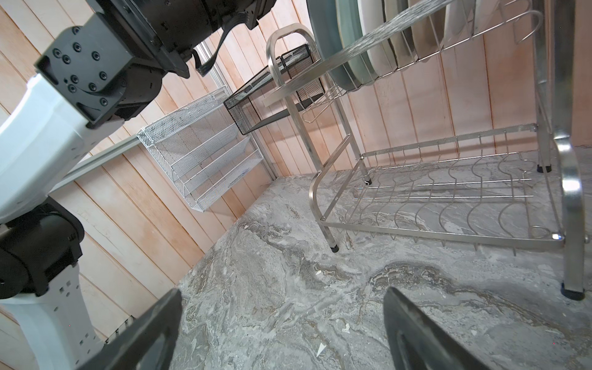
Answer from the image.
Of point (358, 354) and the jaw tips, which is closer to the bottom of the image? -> Point (358, 354) is nearer the bottom of the image than the jaw tips.
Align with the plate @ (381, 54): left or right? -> Confirmed: right.
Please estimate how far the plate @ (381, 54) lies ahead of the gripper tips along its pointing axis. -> 220 mm along the approach axis.
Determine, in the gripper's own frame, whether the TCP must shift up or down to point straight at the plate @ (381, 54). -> Go up.
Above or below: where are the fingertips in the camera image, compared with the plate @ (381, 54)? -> In the camera image, the fingertips are below the plate @ (381, 54).
